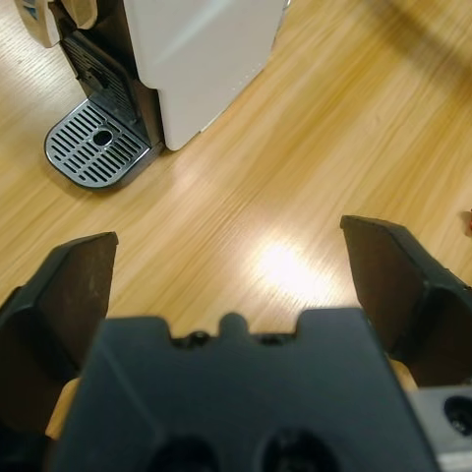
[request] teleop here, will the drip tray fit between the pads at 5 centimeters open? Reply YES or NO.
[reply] NO
